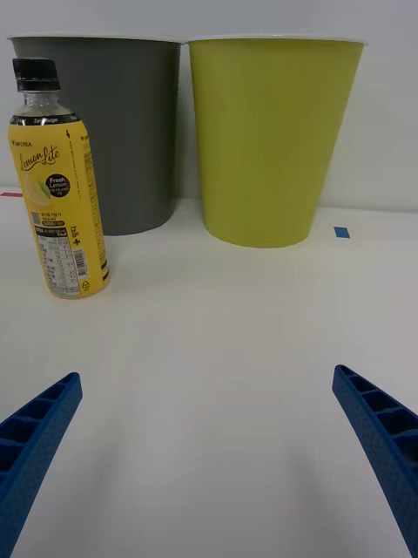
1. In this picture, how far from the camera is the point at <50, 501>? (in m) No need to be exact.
The camera is 0.19 m from the point at <50, 501>.
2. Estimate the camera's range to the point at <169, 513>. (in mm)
The camera is 186 mm from the point at <169, 513>.
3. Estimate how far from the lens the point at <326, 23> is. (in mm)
Around 453 mm.
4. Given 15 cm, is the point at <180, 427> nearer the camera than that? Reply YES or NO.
NO
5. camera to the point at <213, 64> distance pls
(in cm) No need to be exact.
Roughly 35 cm from the viewpoint.
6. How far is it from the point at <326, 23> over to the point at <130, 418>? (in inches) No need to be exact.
My estimate is 21 in.
